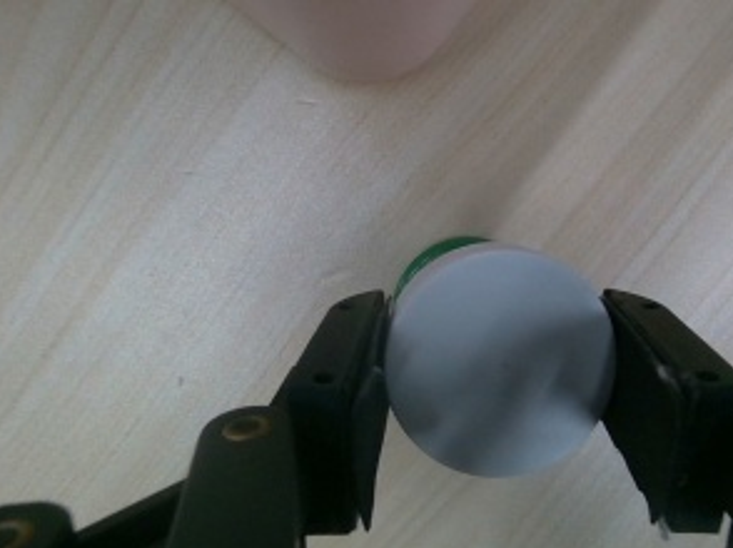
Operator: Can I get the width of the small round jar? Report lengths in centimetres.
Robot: 3.8
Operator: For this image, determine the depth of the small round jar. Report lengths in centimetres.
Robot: 8.9
